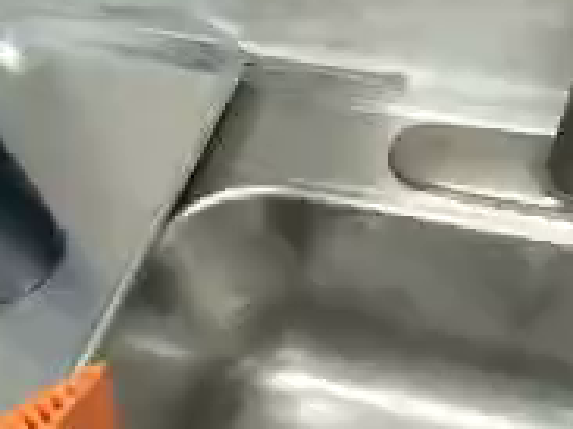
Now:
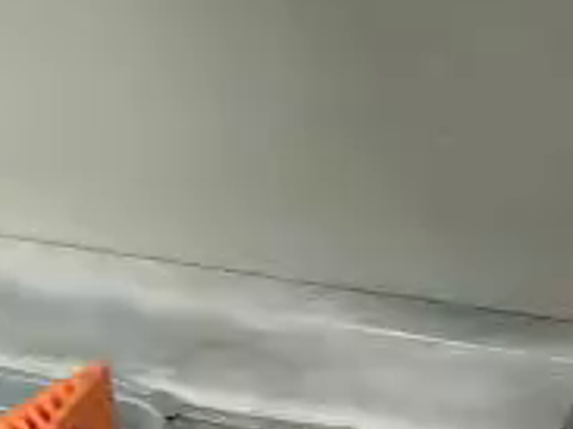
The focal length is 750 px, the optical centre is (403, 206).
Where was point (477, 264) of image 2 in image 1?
out of view
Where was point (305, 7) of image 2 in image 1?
out of view
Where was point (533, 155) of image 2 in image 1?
out of view
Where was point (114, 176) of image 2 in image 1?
out of view
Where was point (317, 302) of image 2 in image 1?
out of view
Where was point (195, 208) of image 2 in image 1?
out of view
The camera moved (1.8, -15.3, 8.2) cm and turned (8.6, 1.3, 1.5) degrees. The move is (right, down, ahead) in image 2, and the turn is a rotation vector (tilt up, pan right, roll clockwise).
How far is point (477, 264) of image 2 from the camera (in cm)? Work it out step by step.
Same point in image 1: out of view, so can't triangulate
Depth ~ 39.0 cm
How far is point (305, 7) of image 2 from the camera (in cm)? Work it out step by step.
Same point in image 1: out of view, so can't triangulate
Depth ~ 29.3 cm
